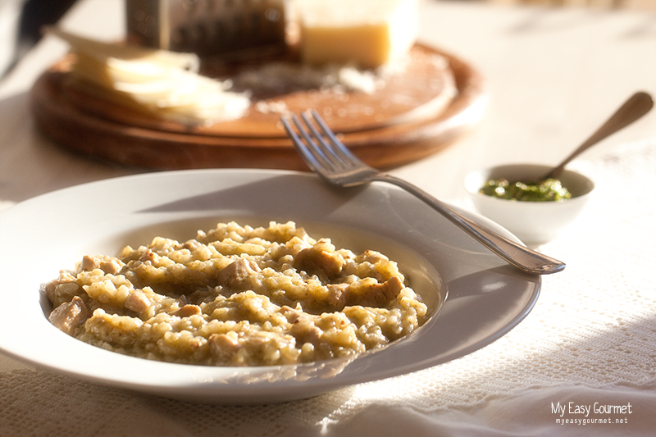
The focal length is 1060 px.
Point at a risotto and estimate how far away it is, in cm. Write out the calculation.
Pixel: (235, 300)
Edges: (48, 297), (419, 297)
Size in the image = 419 - 48 = 371 px
Physical size ≈ 17.8 cm
Distance = focal length · physical size / size in the image = 1060 · 17.8 / 371 = 50.9 cm
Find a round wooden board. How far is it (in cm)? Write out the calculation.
Pixel: (263, 130)
Edges: (43, 130), (480, 117)
Size in the image = √((480 - 43)² + (130 - 117)²) = 437 px
Physical size ≈ 31.5 cm
Distance = focal length · physical size / size in the image = 1060 · 31.5 / 437 = 76.4 cm
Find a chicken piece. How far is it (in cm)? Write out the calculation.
Pixel: (374, 293)
Edges: (343, 301), (403, 287)
Size in the image = √((403 - 343)² + (301 - 287)²) = 62 px
Physical size ≈ 2.9 cm
Distance = focal length · physical size / size in the image = 1060 · 2.9 / 62 = 49.6 cm
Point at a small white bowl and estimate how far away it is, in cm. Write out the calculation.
Pixel: (529, 211)
Edges: (468, 192), (581, 208)
Size in the image = √((581 - 468)² + (208 - 192)²) = 114 px
Physical size ≈ 6.7 cm
Distance = focal length · physical size / size in the image = 1060 · 6.7 / 114 = 62.3 cm
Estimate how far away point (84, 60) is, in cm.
81.3
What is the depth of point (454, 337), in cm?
46.3
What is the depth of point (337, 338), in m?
0.471
